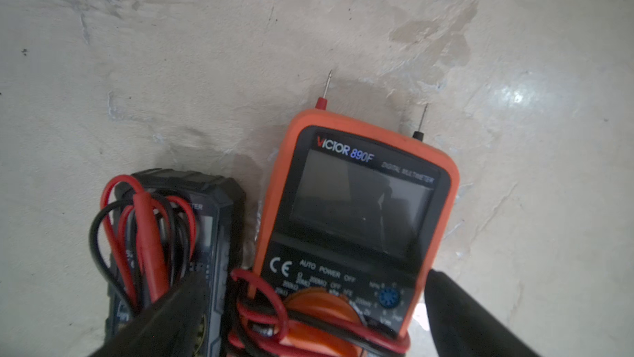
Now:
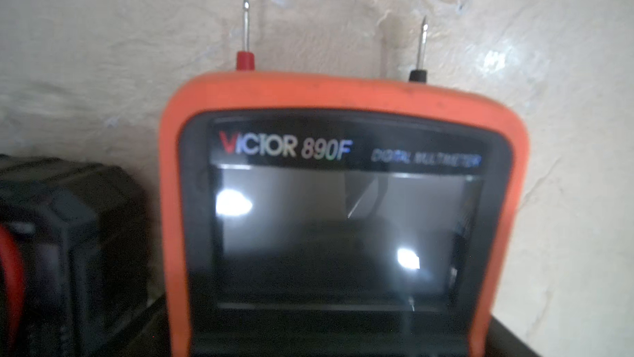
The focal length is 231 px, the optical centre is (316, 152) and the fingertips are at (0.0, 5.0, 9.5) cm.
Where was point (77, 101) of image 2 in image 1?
[210, 140]
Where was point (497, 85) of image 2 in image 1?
[466, 134]
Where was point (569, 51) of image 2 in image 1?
[515, 113]
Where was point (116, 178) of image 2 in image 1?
[234, 184]
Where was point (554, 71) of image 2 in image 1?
[506, 124]
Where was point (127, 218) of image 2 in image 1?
[238, 207]
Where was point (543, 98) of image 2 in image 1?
[500, 142]
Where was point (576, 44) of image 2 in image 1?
[518, 108]
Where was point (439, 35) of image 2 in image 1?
[426, 103]
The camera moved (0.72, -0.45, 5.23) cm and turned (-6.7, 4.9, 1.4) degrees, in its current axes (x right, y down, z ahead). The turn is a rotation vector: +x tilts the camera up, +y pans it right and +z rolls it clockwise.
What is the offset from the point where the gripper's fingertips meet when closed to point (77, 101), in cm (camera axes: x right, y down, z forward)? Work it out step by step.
In image 1: (210, 140)
Lens distortion: small
With the camera's turn undone = (210, 140) rotated by (6.7, -4.9, -1.4) degrees = (183, 114)
Parallax in x = 183 - 77 = 106 px
Pixels from centre = 183 - 316 = -133 px
Depth = (focal length * move right - pixels from centre * move ahead) / parallax = (231 * 0.72 - (-133) * 5.23) / 106 = (166.32 - (-695.59)) / 106 = 861.91 / 106 = 8.1 cm
Right of the camera = (x - centre x) * depth / focal length = (77 - 316) * 8.1 / 231 = -8.4 cm
Down from the camera = (y - centre y) * depth / focal length = (101 - 152) * 8.1 / 231 = -1.8 cm
From the fingertips = (right, down, depth) - fingertips = (-8.4, -1.8, 8.1) - (0.0, 5.0, 9.5) = (-8.4, -6.8, -1.4) cm
Is that point where the fingertips would close? no
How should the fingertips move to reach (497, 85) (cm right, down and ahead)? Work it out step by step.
In image 1: (466, 134)
Lens distortion: small
With the camera's turn undone = (466, 134) rotated by (6.7, -4.9, -1.4) degrees = (441, 105)
Parallax in x = 441 - 497 = -56 px
Pixels from centre = 441 - 316 = 125 px
Depth = (focal length * move right - pixels from centre * move ahead) / parallax = (231 * 0.72 - 125 * 5.23) / (-56) = (166.32 - 653.75) / (-56) = -487.43 / (-56) = 8.7 cm
Right of the camera = (x - centre x) * depth / focal length = (497 - 316) * 8.7 / 231 = 6.8 cm
Down from the camera = (y - centre y) * depth / focal length = (85 - 152) * 8.7 / 231 = -2.5 cm
From the fingertips = (right, down, depth) - fingertips = (6.8, -2.5, 8.7) - (0.0, 5.0, 9.5) = (6.8, -7.5, -0.8) cm
Is that point where the fingertips would close? no
